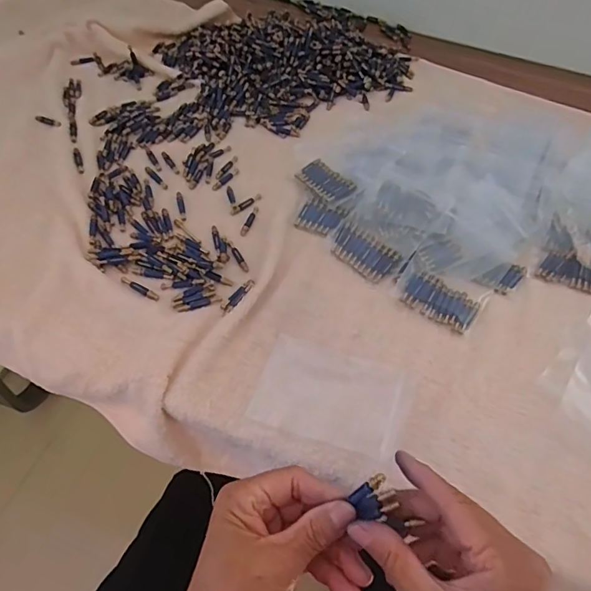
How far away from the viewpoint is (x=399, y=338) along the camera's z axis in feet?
1.387

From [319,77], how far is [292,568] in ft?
1.912

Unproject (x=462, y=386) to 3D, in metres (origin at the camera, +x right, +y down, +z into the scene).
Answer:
(0.139, 0.075, 0.397)

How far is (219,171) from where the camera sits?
536 mm

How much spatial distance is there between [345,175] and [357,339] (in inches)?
8.05

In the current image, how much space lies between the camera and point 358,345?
0.412 meters

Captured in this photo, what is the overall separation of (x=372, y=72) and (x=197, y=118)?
0.250 m

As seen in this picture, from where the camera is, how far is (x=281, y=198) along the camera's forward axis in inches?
20.15

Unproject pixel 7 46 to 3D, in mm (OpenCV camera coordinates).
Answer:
(-386, -334, 640)

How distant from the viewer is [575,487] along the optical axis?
13.94 inches

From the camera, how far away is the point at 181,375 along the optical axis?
0.383 meters

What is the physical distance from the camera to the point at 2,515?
99.2 centimetres

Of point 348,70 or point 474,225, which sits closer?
point 474,225

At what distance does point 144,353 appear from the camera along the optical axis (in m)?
0.390

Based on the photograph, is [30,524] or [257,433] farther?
[30,524]

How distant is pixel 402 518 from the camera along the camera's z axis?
275 mm

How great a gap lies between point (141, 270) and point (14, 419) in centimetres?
87.9

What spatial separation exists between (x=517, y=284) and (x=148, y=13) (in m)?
0.644

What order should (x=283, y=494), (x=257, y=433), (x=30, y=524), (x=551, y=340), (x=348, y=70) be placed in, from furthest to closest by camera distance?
(x=30, y=524) > (x=348, y=70) > (x=551, y=340) > (x=257, y=433) > (x=283, y=494)

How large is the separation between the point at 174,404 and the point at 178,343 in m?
0.051

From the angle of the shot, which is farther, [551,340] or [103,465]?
[103,465]

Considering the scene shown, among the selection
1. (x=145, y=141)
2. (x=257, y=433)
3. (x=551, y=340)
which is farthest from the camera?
(x=145, y=141)

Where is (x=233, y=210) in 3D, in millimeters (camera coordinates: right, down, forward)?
(-65, -89, 499)
